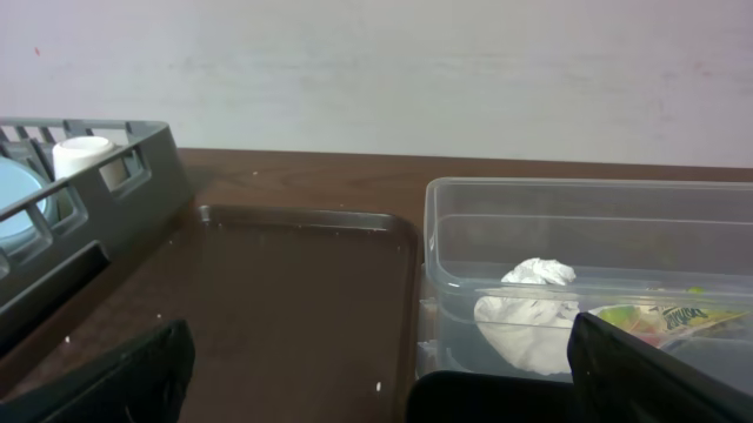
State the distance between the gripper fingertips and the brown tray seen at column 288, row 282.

The brown tray seen at column 288, row 282 is 27.8 centimeters away.

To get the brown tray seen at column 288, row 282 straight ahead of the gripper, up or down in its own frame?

It's down in the gripper's frame.

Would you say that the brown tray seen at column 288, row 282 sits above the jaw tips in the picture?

Yes.

